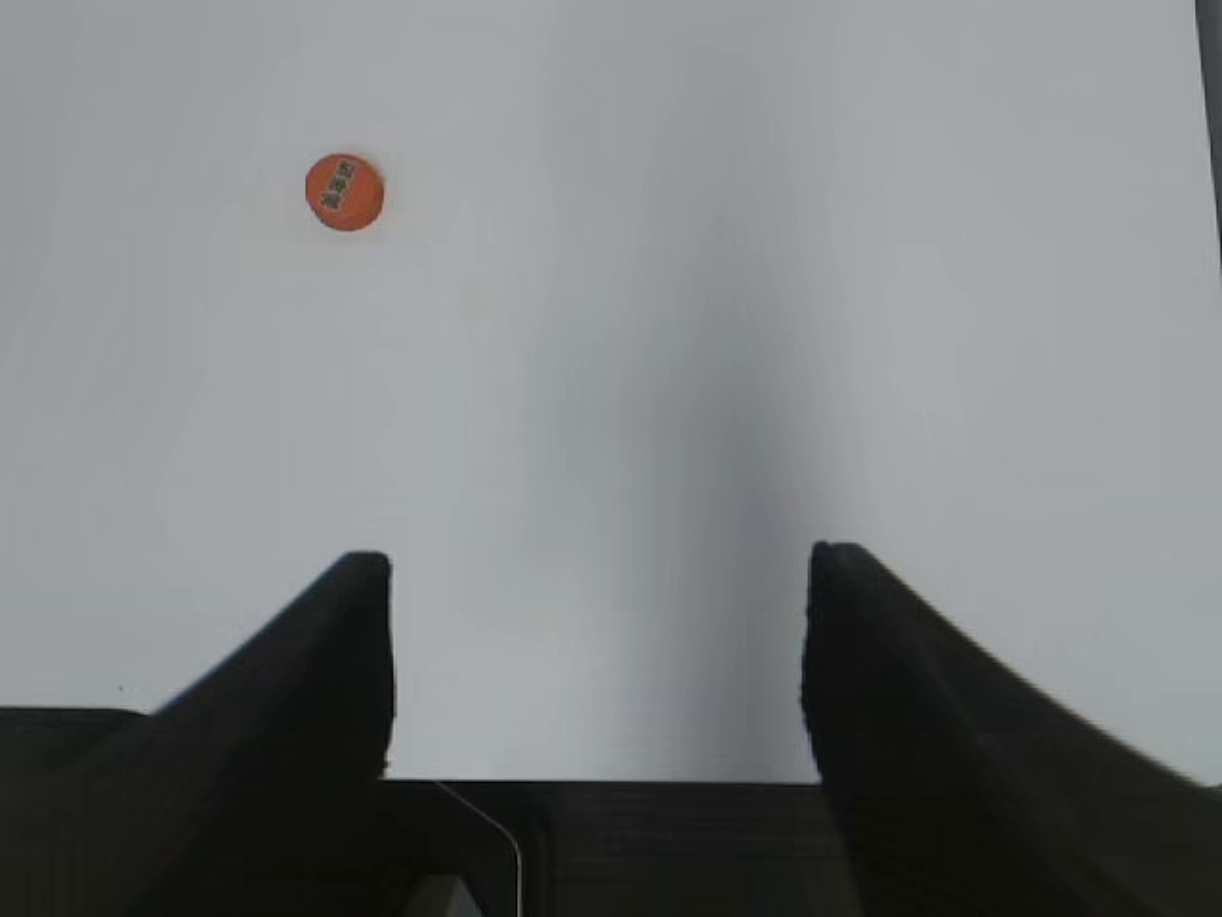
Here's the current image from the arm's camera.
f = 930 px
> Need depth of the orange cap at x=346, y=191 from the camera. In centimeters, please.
37.6 centimeters
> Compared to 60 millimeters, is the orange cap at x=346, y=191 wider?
nope
